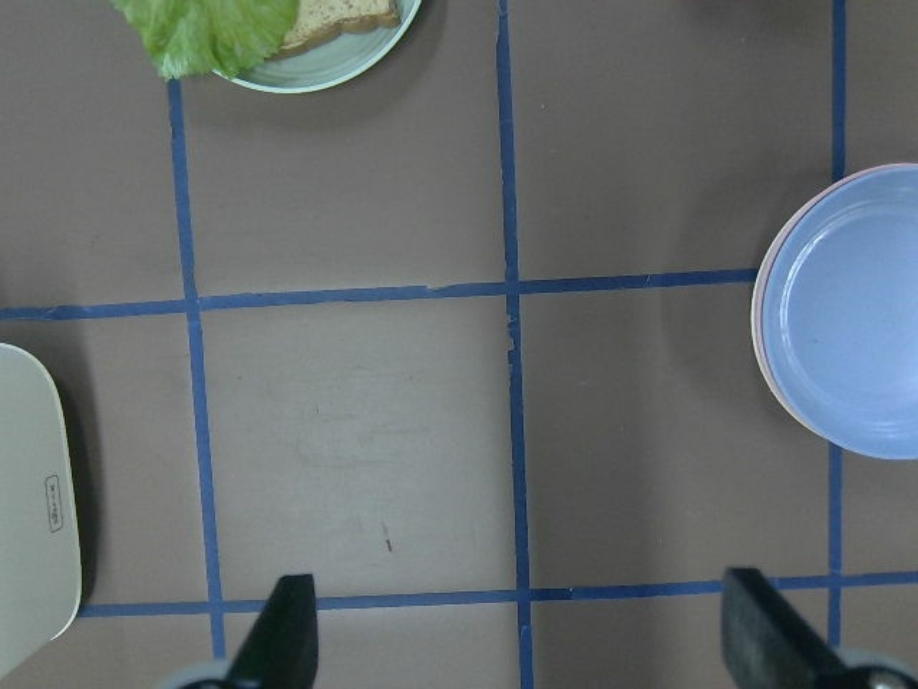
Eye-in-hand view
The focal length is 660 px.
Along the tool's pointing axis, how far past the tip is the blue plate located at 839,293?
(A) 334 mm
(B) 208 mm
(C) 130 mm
A
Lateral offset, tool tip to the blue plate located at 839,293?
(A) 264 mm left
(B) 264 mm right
B
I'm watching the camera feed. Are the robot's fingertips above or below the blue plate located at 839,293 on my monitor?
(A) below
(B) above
A
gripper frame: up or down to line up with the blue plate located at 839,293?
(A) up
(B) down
A
